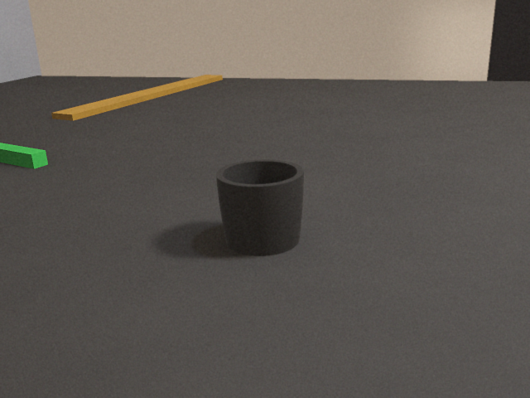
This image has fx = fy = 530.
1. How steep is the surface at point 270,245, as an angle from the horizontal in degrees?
84
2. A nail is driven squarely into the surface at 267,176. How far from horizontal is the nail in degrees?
2
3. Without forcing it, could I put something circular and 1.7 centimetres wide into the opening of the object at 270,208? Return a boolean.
true
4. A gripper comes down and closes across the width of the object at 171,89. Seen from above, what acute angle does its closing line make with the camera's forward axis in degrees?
62
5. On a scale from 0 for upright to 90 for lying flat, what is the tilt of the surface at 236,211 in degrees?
3
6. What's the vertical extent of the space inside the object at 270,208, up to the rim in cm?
3.1
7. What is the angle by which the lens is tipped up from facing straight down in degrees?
69
